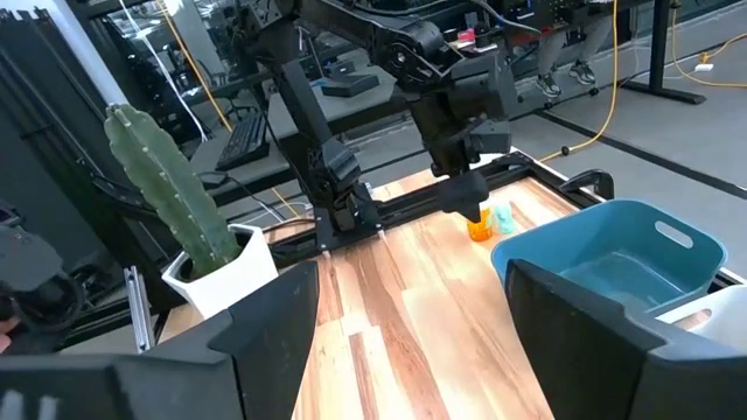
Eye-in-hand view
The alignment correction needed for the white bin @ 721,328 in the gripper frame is 29.8cm right and 16.4cm down.
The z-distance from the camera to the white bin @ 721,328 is 33.9cm.
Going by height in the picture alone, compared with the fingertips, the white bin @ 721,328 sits lower.
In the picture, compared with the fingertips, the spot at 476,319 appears lower.
